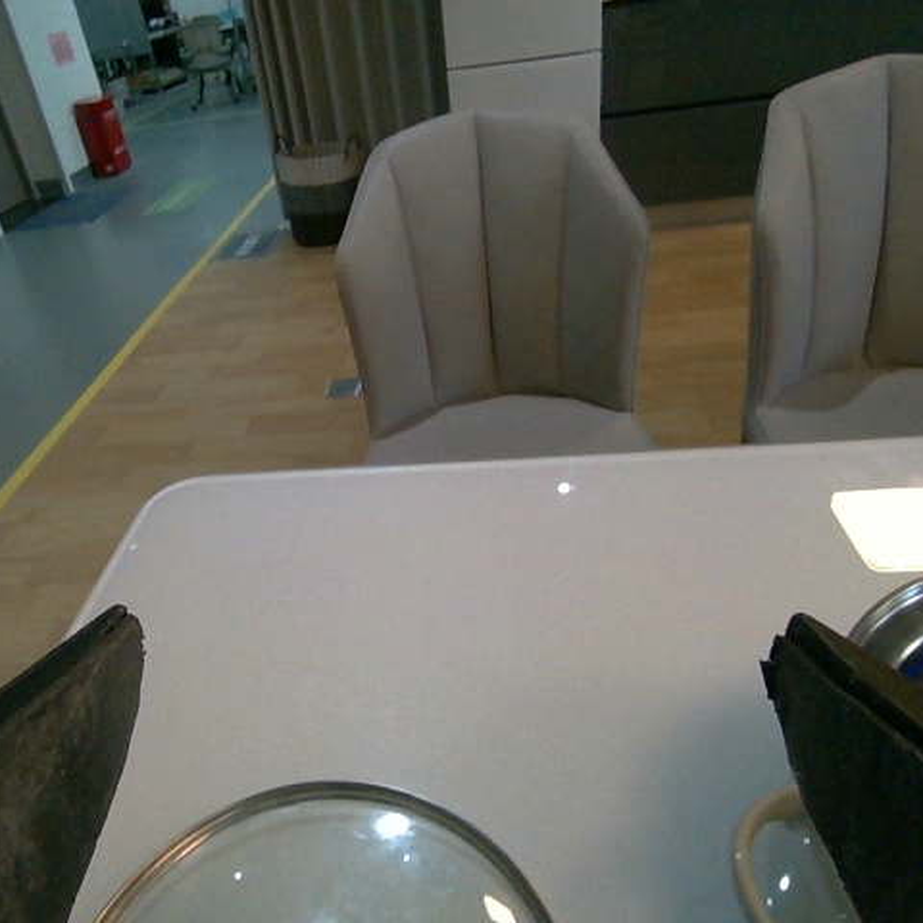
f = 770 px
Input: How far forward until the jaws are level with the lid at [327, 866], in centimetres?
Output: About 15.9 cm
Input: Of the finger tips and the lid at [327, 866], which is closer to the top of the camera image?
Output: The finger tips
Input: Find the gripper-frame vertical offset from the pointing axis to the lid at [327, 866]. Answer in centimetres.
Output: Down 29.7 cm
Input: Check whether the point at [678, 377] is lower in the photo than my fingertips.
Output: No
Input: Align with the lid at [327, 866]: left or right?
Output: Left
